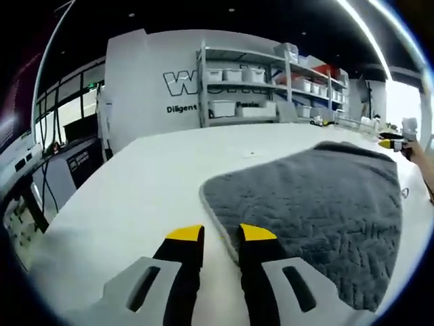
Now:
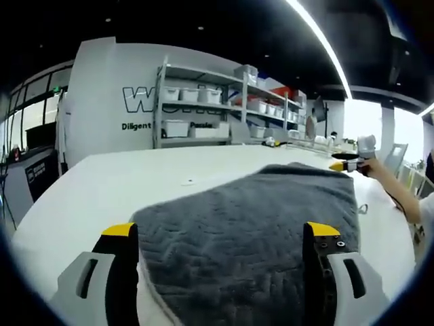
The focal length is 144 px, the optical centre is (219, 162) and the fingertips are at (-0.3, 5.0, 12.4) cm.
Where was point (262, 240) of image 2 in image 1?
[328, 207]
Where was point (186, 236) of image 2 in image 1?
[262, 200]
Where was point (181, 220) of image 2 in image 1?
[254, 187]
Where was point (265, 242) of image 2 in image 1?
[331, 209]
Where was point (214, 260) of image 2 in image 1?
[291, 222]
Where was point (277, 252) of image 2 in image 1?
[342, 218]
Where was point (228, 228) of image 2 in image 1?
[298, 195]
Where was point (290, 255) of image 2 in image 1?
[353, 220]
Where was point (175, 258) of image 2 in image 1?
[255, 221]
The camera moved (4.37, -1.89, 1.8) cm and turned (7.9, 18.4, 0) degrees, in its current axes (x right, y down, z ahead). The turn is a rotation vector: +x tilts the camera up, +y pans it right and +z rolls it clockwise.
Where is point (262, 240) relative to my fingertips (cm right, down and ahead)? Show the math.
Same point in image 1: (328, 207)
Lens distortion: too large to triangulate
Estimated depth ≈ 16.8 cm
Right of the camera ≈ 5.8 cm
Down from the camera ≈ 10.6 cm
Offset = (right, down, depth) - fingertips = (5.8, 10.6, 16.8) - (-0.3, 5.0, 12.4) = (6.1, 5.6, 4.4) cm
Between the fingers? no
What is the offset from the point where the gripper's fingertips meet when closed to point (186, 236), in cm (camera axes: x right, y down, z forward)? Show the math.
Same point in image 1: (262, 200)
Lens distortion: too large to triangulate
Estimated depth ≈ 17.4 cm
Right of the camera ≈ -4.6 cm
Down from the camera ≈ 10.1 cm
Offset = (right, down, depth) - fingertips = (-4.6, 10.1, 17.4) - (-0.3, 5.0, 12.4) = (-4.3, 5.1, 5.0) cm
Between the fingers? no
